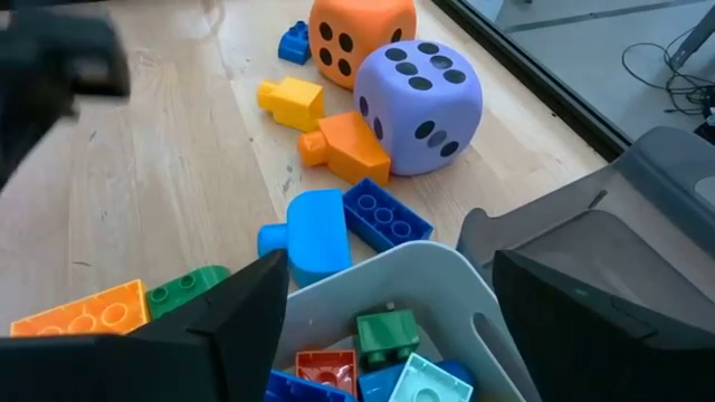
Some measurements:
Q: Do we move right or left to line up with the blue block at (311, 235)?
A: Left
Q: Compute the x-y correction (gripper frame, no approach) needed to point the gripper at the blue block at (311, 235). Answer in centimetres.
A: 4.1 centimetres left, then 4.2 centimetres down
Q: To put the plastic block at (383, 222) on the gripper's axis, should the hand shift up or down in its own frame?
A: Down
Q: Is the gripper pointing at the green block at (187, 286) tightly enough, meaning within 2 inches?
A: Nope
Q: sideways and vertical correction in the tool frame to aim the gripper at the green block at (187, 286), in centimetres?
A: 11.3 centimetres left, then 6.6 centimetres down
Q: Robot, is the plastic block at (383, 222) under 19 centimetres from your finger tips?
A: Yep
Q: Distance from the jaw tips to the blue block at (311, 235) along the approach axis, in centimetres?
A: Around 10.9 centimetres
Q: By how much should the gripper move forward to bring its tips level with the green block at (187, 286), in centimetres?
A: Around 8.7 centimetres
